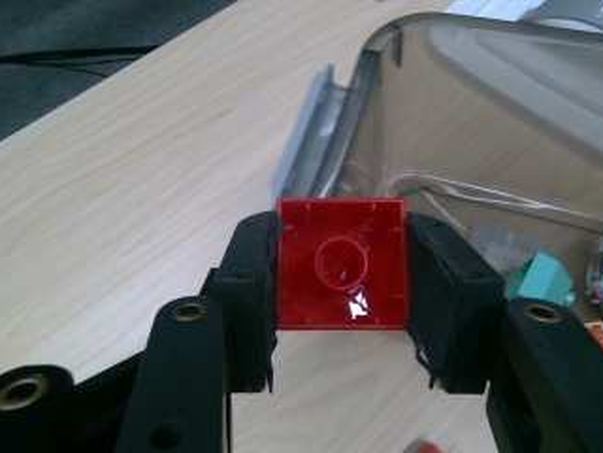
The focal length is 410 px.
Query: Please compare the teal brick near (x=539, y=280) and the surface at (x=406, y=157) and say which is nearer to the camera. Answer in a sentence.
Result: Depth-wise, of the teal brick near (x=539, y=280) and the surface at (x=406, y=157), the nearer is the teal brick near (x=539, y=280).
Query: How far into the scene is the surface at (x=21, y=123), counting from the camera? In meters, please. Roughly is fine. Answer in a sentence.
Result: In this image, the depth of the surface at (x=21, y=123) is roughly 1.24m.
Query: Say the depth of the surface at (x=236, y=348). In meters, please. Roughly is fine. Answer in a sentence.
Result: The surface at (x=236, y=348) lies at roughly 0.08m from the camera.
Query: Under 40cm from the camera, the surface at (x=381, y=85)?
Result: Yes
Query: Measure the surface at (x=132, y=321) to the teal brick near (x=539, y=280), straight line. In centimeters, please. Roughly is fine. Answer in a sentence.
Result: Measured point to point, the surface at (x=132, y=321) and the teal brick near (x=539, y=280) are 27cm apart.
